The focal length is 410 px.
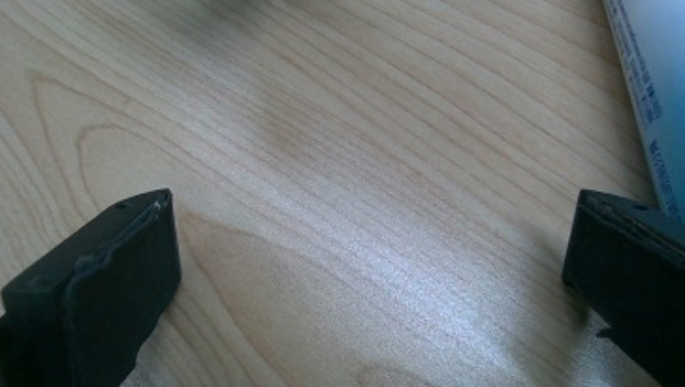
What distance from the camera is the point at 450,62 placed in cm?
12.7

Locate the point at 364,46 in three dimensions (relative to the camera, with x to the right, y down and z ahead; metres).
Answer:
(0.007, -0.047, 0.129)

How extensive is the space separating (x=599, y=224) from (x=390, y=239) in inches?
1.75

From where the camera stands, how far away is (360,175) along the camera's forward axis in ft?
0.359

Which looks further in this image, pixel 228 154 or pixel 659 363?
pixel 228 154

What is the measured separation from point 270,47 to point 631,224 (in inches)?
4.19

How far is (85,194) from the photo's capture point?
4.18 inches

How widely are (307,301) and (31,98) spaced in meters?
0.104

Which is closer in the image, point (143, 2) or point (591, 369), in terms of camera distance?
point (591, 369)

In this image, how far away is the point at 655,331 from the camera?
6.6cm

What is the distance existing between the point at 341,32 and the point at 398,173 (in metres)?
0.054

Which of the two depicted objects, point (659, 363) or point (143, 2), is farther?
point (143, 2)

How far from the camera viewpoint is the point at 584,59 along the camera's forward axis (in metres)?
0.128

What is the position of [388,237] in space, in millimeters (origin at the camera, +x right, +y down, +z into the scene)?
(11, 11, 102)

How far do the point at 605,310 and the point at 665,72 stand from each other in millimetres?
65

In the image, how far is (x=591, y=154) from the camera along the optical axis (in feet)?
0.371

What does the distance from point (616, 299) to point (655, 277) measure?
1.0 cm

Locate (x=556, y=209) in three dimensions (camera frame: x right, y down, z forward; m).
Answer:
(0.055, 0.004, 0.106)

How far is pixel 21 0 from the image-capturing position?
0.453 ft

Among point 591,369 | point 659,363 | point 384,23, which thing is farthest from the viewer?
point 384,23

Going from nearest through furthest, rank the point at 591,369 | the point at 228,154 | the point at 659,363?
1. the point at 659,363
2. the point at 591,369
3. the point at 228,154

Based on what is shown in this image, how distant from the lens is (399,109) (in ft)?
0.389

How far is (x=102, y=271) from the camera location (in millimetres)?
62
